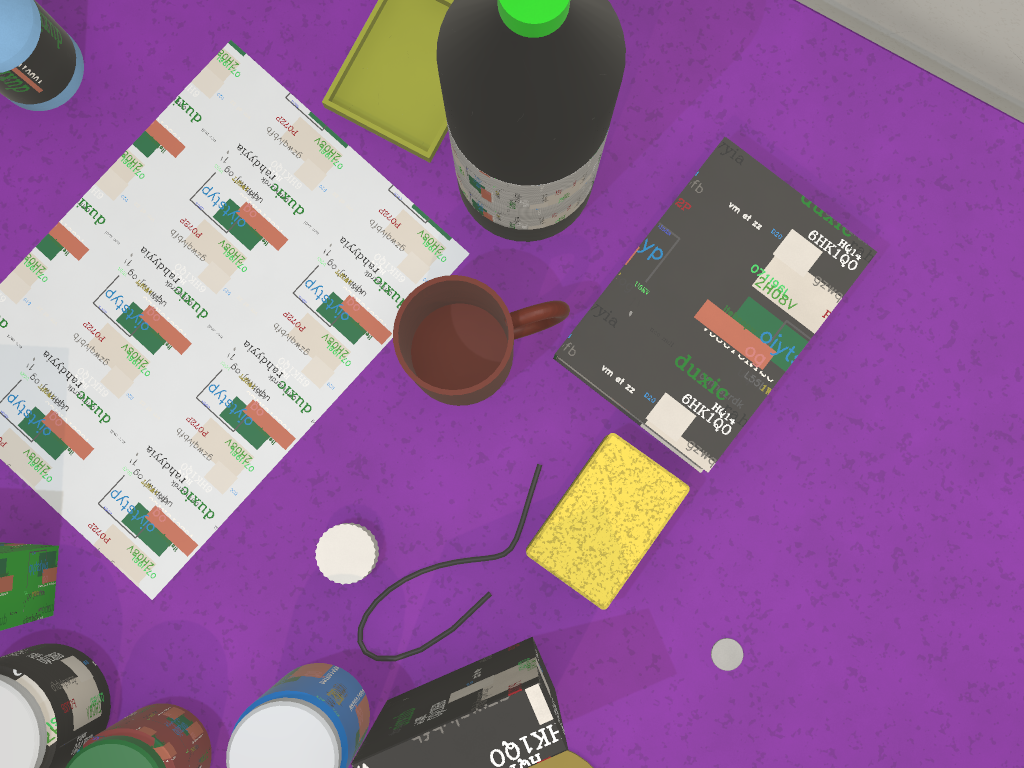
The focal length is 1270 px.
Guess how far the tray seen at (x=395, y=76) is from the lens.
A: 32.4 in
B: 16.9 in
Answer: A
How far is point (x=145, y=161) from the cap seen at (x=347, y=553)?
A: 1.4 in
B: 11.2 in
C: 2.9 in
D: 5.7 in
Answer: B
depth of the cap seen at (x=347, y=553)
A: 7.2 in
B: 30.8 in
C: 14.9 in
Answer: B
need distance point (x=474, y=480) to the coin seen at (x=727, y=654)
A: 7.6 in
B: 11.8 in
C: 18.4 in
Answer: A
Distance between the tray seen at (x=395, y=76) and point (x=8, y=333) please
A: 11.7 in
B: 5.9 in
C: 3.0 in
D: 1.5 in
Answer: A
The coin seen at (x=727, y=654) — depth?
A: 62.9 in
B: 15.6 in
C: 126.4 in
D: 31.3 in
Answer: D
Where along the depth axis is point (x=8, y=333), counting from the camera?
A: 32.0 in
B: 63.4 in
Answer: A
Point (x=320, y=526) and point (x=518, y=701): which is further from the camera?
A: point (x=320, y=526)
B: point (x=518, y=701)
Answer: A
